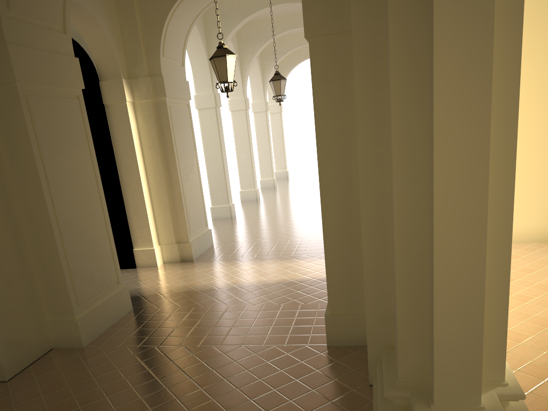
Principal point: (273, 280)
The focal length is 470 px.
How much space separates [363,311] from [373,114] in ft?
8.20

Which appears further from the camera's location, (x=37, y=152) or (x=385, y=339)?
(x=37, y=152)

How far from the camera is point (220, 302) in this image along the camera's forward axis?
26.2 ft

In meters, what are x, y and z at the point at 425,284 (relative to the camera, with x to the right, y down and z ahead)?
(1.22, 0.04, 3.77)

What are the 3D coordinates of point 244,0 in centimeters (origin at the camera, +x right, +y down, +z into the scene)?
(-86, -821, 1374)

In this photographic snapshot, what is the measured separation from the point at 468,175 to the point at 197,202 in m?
8.97

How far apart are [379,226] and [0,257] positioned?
473cm

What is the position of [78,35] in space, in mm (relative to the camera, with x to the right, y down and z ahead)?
(-4104, -5134, 9834)

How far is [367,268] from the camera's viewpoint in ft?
15.1

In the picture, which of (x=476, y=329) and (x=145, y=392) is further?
(x=145, y=392)

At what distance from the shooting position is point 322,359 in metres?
5.67

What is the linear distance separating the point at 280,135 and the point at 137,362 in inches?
862

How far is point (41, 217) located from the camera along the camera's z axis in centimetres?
625

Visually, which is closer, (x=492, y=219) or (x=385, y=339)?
(x=492, y=219)

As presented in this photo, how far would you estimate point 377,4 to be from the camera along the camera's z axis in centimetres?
386

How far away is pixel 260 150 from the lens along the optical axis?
2259 cm

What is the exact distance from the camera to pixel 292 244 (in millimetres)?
11427

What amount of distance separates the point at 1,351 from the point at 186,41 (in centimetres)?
808

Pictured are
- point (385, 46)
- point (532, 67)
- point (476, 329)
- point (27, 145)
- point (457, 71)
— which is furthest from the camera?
point (532, 67)

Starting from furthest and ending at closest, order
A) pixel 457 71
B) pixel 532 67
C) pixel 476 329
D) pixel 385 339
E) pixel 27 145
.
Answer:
pixel 532 67
pixel 27 145
pixel 385 339
pixel 476 329
pixel 457 71

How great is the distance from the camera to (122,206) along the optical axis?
10.3m

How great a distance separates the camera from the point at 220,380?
5445 mm

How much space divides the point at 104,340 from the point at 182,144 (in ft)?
18.0
